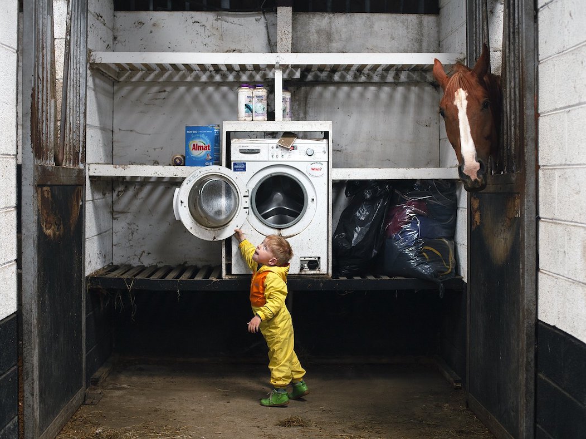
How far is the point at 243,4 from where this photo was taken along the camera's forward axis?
4470 mm

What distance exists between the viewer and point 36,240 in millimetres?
2790

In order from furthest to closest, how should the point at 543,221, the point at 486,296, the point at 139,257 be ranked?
the point at 139,257
the point at 486,296
the point at 543,221

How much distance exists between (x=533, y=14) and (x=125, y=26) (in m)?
2.97

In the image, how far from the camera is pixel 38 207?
283cm

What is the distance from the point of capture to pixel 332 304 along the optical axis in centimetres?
453

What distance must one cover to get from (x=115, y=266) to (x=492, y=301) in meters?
2.69

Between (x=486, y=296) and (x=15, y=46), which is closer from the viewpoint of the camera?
(x=15, y=46)

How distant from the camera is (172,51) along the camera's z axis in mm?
4471

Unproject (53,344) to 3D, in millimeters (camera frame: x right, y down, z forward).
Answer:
(-1231, 642, 3078)

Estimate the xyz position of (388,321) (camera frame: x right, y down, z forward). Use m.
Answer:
(0.72, 0.78, 4.53)

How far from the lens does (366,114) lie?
14.9 feet

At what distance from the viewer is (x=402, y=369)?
436cm

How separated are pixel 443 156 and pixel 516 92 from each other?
1.53 meters

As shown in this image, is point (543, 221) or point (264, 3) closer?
point (543, 221)

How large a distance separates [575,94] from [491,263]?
3.70ft

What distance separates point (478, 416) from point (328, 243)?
1356 millimetres

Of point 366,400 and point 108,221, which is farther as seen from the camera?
point 108,221

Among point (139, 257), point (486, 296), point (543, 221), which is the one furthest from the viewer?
point (139, 257)

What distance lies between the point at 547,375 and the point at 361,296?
6.58 ft

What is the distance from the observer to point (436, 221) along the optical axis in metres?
4.00

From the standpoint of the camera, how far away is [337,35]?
4.50 metres

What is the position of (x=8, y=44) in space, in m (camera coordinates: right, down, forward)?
(-1.23, -0.76, 2.58)
